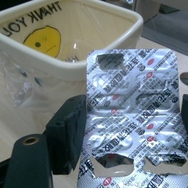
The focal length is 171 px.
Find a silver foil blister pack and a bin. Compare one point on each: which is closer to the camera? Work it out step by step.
Silver foil blister pack: pixel (132, 90), depth: about 8.8 cm
Bin: pixel (62, 72), depth: about 15.6 cm
Compare the depths: 8.8 < 15.6
Answer: silver foil blister pack
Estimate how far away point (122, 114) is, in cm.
8.6
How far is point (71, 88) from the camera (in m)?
0.171
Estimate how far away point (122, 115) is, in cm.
8.6
